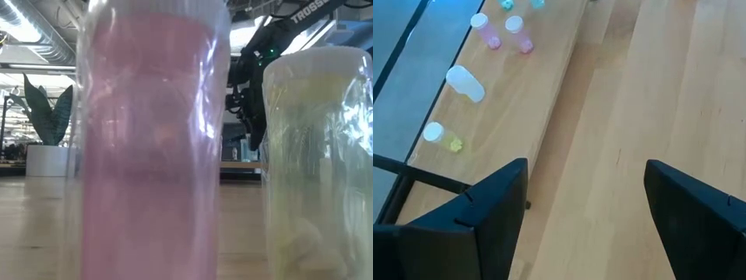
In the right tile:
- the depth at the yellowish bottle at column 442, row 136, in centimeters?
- 37.6 centimeters.
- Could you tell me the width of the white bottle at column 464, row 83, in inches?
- 1.3 inches.
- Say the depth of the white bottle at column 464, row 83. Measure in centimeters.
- 40.3 centimeters.
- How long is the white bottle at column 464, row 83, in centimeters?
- 6.7 centimeters.
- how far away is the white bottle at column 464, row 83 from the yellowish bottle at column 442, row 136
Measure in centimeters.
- 8.3 centimeters.
